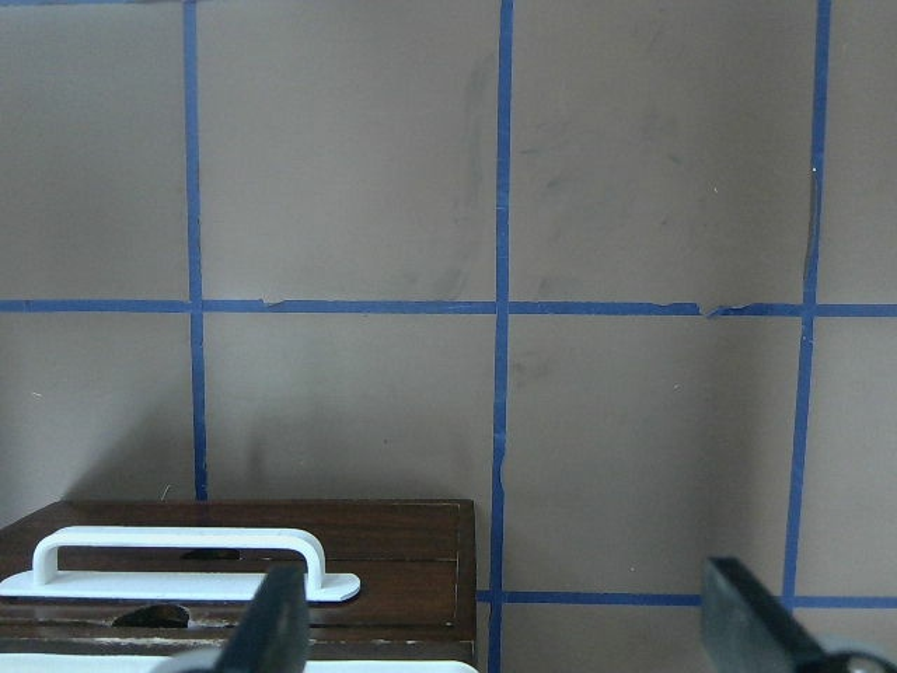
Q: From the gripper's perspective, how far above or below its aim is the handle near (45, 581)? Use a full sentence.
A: Aligning the fingers with the handle near (45, 581), as seen in the wrist camera, takes a vertical move of 10.4 centimeters down.
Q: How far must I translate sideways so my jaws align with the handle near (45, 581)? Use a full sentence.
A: The horizontal offset in the image from the tool tip to the handle near (45, 581) is 24.9 centimeters to the left.
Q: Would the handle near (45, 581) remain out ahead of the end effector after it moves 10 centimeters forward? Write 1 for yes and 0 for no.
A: 1
